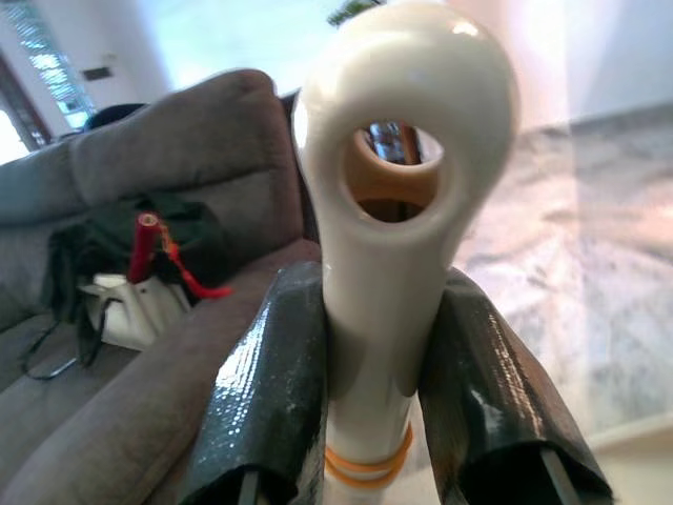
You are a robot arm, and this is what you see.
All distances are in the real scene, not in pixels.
Input: Pixel 154,310 to pixel 388,306, how far? Roughly is fine.
Output: ~872 millimetres
Input: Relative to the camera, is pixel 154,310 farther off than pixel 139,247?
Output: yes
Input: What's the distance from my viewpoint to pixel 182,326? Roughly is fine.
Output: ~754 millimetres
Input: Could you work out the distance between pixel 577,339 and pixel 182,326? Roughly is fine.
Output: ~967 millimetres
Input: Distance of pixel 577,339 from the lens? Roughly is fine.
Output: ~1097 millimetres
Input: Of pixel 388,306 and pixel 630,359, which sits deeper in the scene?
Output: pixel 630,359
